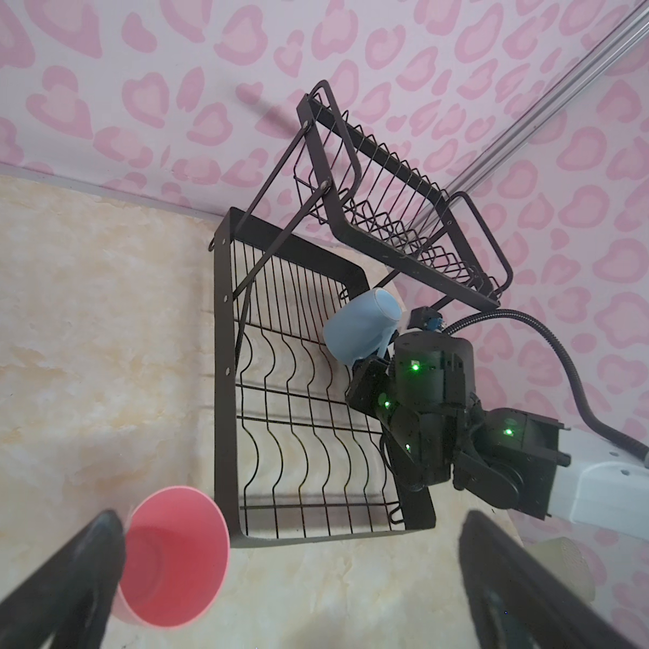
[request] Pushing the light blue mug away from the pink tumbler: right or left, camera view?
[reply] Right
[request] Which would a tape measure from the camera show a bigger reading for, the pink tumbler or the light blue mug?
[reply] The light blue mug
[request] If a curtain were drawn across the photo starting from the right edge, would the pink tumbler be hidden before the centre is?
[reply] No
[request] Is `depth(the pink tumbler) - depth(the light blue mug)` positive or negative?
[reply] Negative
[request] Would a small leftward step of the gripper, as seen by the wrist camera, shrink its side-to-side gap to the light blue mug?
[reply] No
